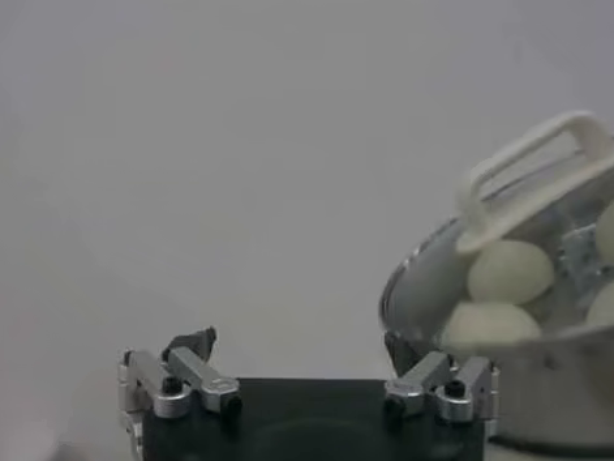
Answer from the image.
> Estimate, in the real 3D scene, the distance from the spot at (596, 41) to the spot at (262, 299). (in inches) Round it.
~20 inches
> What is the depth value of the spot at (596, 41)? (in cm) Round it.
~54 centimetres
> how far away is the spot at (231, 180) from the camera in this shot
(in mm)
~550 millimetres
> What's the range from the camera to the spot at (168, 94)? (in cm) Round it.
~53 centimetres
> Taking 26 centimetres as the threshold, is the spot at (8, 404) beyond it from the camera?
Yes
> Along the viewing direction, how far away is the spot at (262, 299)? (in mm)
~578 millimetres
